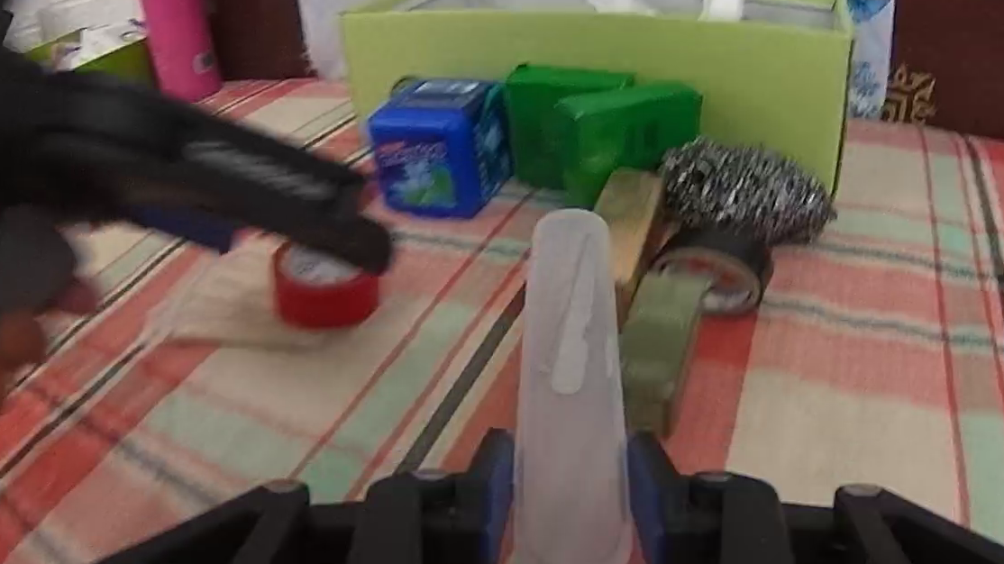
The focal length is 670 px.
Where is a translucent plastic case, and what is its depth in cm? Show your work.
Pixel: (570, 377)
Edge pixels: (517, 403), (624, 403)
Size in the image = 624 - 517 = 107 px
Actual size ~ 2.3 cm
Depth = focal length * actual size / size in the image = 670 * 2.3 / 107 = 14.4 cm
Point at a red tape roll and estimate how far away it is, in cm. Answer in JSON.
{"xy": [323, 286], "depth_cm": 25.0}
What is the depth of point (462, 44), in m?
0.33
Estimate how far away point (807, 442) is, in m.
0.20
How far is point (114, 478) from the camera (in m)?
0.19
